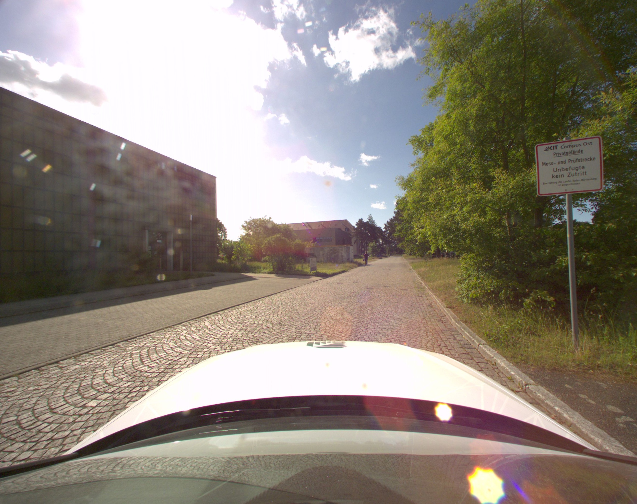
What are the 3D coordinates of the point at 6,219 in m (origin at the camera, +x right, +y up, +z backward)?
(-16.66, 1.62, -12.55)

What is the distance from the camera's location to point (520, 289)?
4823 millimetres

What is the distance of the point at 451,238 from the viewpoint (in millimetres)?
6061

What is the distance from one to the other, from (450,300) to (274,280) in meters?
9.67

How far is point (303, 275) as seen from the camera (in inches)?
650

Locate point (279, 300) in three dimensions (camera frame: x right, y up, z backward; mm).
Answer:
(-1441, -1626, -7825)

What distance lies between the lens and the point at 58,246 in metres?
14.5

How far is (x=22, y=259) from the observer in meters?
13.0

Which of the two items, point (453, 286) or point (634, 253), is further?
point (453, 286)

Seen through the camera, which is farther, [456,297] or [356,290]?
[356,290]

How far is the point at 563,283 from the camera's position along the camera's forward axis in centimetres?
474

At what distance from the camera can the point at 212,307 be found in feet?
22.8

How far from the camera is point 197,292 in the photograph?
9.51 metres

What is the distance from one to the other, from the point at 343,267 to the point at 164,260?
641 inches

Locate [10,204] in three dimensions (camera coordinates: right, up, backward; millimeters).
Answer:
(-16544, 2392, -12630)

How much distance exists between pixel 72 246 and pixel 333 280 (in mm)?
16595

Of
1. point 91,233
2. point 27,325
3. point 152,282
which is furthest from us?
point 91,233

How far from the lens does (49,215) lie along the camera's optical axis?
554 inches

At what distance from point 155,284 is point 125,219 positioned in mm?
10000

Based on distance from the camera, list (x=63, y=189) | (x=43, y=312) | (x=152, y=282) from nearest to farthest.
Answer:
(x=43, y=312)
(x=152, y=282)
(x=63, y=189)

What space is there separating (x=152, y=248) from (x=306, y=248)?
18036 millimetres

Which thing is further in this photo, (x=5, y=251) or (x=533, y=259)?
(x=5, y=251)

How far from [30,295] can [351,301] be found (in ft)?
37.8
